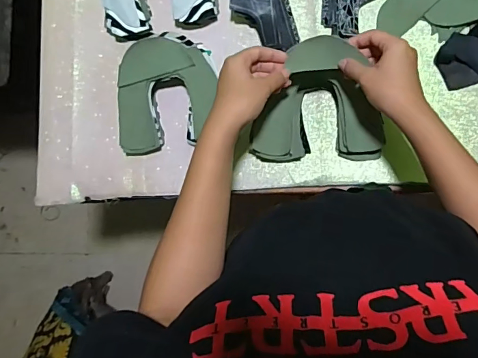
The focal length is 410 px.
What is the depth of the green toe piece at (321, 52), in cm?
48.8
